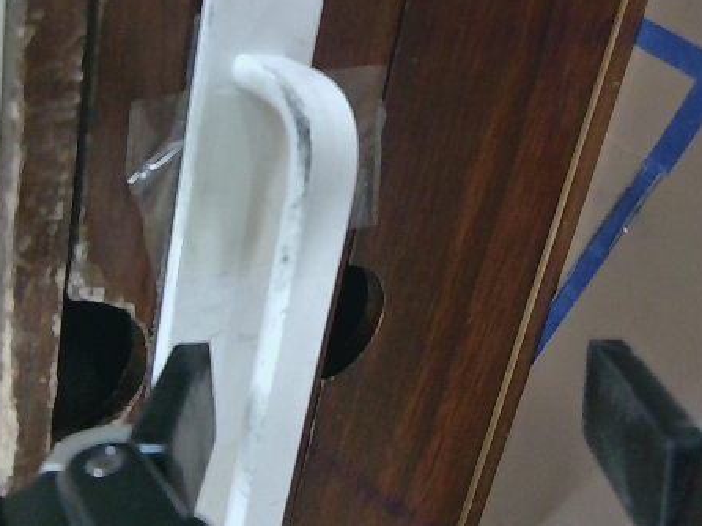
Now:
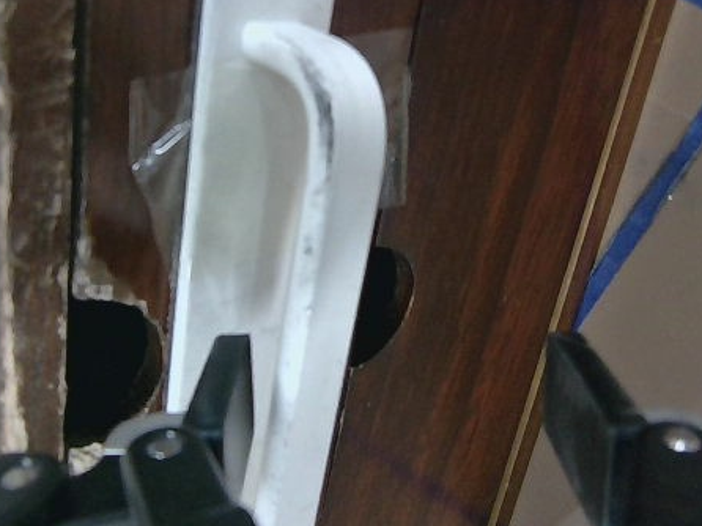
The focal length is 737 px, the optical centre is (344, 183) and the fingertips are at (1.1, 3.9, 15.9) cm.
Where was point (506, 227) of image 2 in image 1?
[472, 251]
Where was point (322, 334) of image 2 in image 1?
[296, 334]
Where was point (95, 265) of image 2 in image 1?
[89, 268]
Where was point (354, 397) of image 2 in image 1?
[325, 408]
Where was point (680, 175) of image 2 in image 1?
[635, 209]
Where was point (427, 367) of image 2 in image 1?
[394, 383]
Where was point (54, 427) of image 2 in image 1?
[43, 419]
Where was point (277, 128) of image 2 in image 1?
[261, 150]
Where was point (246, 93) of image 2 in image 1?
[234, 117]
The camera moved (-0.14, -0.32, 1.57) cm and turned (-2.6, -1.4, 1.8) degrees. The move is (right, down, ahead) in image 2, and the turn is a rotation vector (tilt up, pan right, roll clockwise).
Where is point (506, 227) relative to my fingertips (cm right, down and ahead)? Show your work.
Match in image 1: (472, 251)
Lens distortion: small
Corrected for the turn = (472, 251) rotated by (2.6, 1.4, -1.8) degrees = (492, 213)
Shift in x = 492 - 506 = -14 px
Pixels from centre = 492 - 344 = 148 px
Depth = (focal length · move right - pixels from centre · move ahead) / shift = (737 · (-0.14) - 148 · 1.57) / (-14) = (-103.18 - 232.36) / (-14) = -335.54 / (-14) = 24.0 cm
Right of the camera = (x - centre x) · depth / focal length = (506 - 344) · 24.0 / 737 = 5.3 cm
Down from the camera = (y - centre y) · depth / focal length = (227 - 183) · 24.0 / 737 = 1.4 cm
Offset = (right, down, depth) - fingertips = (5.3, 1.4, 24.0) - (1.1, 3.9, 15.9) = (4.2, -2.5, 8.1) cm
Between the fingers? no
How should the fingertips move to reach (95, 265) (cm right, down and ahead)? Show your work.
Match in image 1: (89, 268)
Lens distortion: small
Corrected for the turn = (89, 268) rotated by (2.6, 1.4, -1.8) degrees = (112, 241)
Shift in y = 241 - 265 = -24 px
Pixels from centre = 241 - 183 = 58 px
Depth = (focal length · move down - pixels from centre · move ahead) / shift = (737 · (-0.32) - 58 · 1.57) / (-24) = (-235.84 - 91.06) / (-24) = -326.9 / (-24) = 13.6 cm
Right of the camera = (x - centre x) · depth / focal length = (95 - 344) · 13.6 / 737 = -4.6 cm
Down from the camera = (y - centre y) · depth / focal length = (265 - 183) · 13.6 / 737 = 1.5 cm
Offset = (right, down, depth) - fingertips = (-4.6, 1.5, 13.6) - (1.1, 3.9, 15.9) = (-5.7, -2.4, -2.3) cm
Between the fingers? no
